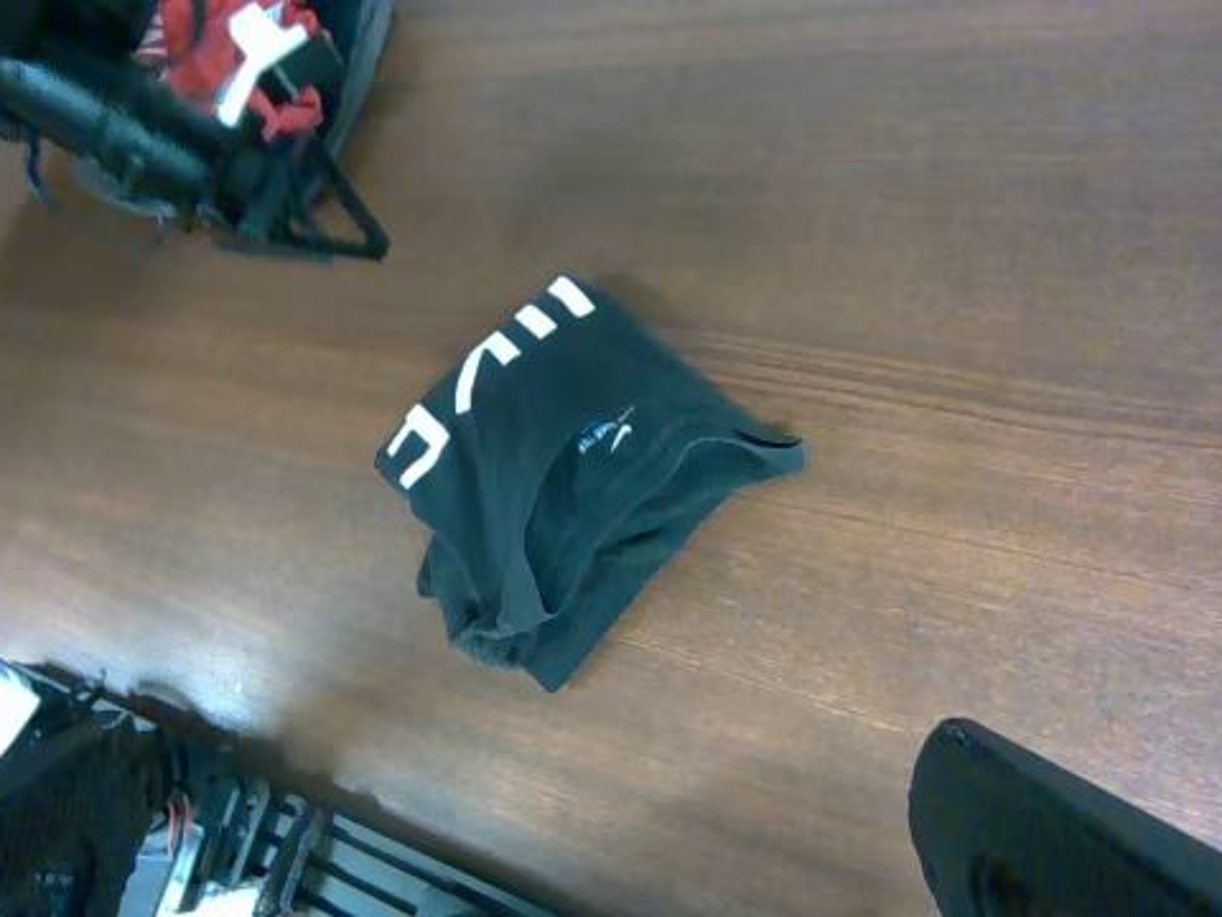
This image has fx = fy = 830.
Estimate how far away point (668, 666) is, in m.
0.485
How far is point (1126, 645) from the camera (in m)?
0.400
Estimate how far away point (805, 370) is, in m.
0.516
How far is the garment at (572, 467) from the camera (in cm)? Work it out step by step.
Actual size ≈ 22.0 cm
Edge pixels: (431, 594), (687, 365)
Apparent size = √((687 − 431)² + (594 − 365)²) = 343 px
Depth = focal length × actual size ÷ apparent size = 830 × 22.0 ÷ 343 = 53.2 cm
